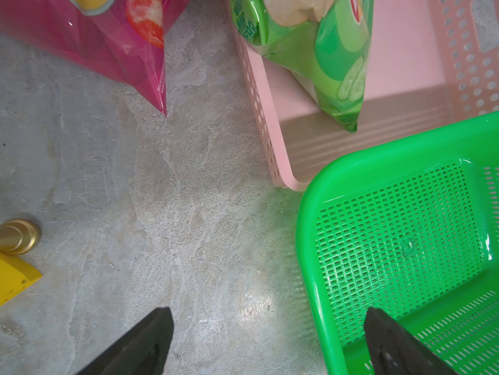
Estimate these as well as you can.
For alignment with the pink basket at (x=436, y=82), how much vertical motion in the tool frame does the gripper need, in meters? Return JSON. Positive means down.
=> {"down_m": -0.086}
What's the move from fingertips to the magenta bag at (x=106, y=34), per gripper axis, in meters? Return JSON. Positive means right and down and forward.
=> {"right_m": -0.110, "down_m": -0.114, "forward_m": 0.108}
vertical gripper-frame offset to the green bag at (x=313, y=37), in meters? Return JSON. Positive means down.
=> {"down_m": -0.112}
